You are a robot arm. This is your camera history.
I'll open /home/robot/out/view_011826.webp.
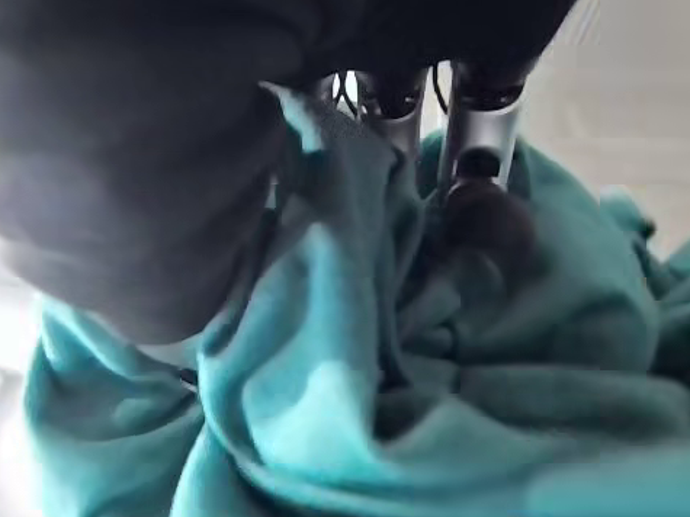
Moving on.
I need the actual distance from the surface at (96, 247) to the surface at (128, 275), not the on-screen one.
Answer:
The surface at (96, 247) and the surface at (128, 275) sit about 0.7 centimeters from each other.
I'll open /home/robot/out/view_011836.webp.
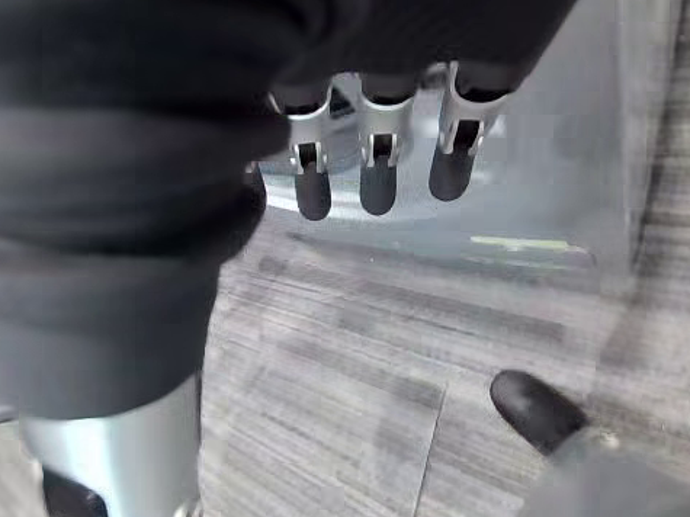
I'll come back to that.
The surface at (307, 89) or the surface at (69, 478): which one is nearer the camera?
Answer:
Of the surface at (307, 89) and the surface at (69, 478), nearest the camera position is the surface at (69, 478).
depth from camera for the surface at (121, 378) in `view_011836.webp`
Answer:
The z-distance from the camera to the surface at (121, 378) in `view_011836.webp` is 6.0 centimeters.
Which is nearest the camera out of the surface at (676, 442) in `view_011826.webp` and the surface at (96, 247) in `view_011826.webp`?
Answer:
Weighing the surface at (676, 442) in `view_011826.webp` against the surface at (96, 247) in `view_011826.webp` for camera distance, the nearer is the surface at (96, 247) in `view_011826.webp`.
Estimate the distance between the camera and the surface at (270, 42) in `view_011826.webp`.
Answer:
The surface at (270, 42) in `view_011826.webp` sits 6.2 centimeters from the camera.
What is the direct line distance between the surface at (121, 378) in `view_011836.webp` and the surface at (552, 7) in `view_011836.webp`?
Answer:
Straight-line distance, the surface at (121, 378) in `view_011836.webp` to the surface at (552, 7) in `view_011836.webp`: 7.8 centimeters.
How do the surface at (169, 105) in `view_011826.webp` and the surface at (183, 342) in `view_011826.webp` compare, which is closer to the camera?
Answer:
Between the surface at (169, 105) in `view_011826.webp` and the surface at (183, 342) in `view_011826.webp`, the lens is nearest to the surface at (169, 105) in `view_011826.webp`.
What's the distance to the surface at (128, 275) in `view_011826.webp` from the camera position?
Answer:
Looking through the camera, the surface at (128, 275) in `view_011826.webp` is about 7.1 centimeters away.
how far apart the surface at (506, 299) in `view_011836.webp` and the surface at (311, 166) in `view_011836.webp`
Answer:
The segment joining the surface at (506, 299) in `view_011836.webp` and the surface at (311, 166) in `view_011836.webp` has a length of 48.5 centimeters.
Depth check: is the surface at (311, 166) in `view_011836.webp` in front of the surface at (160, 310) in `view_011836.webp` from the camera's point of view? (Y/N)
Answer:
N
